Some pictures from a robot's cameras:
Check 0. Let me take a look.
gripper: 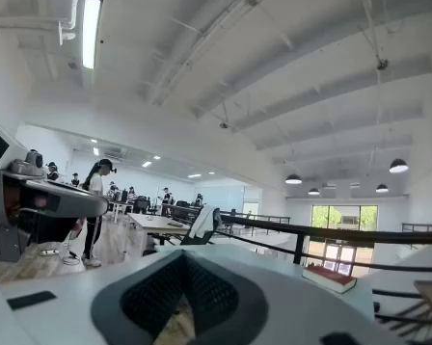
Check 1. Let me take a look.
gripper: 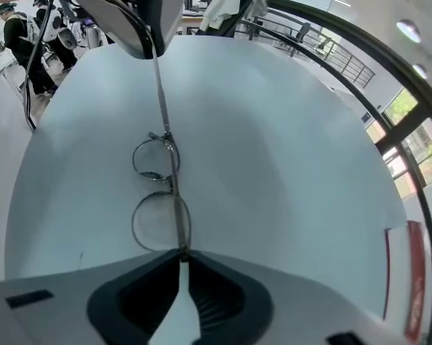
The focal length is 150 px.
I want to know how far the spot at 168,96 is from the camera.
Roughly 0.23 metres.

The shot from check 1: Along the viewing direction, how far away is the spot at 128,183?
The spot at 128,183 sits about 0.14 metres away.

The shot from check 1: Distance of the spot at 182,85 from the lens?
Looks like 0.26 metres.

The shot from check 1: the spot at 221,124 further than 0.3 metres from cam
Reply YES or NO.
NO

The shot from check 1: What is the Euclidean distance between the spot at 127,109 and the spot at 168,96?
Looks like 0.08 metres.

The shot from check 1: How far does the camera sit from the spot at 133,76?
Depth: 0.26 metres.

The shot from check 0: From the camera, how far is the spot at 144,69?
The spot at 144,69 sits about 2.53 metres away.

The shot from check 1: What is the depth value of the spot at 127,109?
It's roughly 0.20 metres from the lens.

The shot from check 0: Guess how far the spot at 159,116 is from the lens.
Somewhere near 3.55 metres.

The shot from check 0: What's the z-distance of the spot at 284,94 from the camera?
About 3.56 metres from the camera.

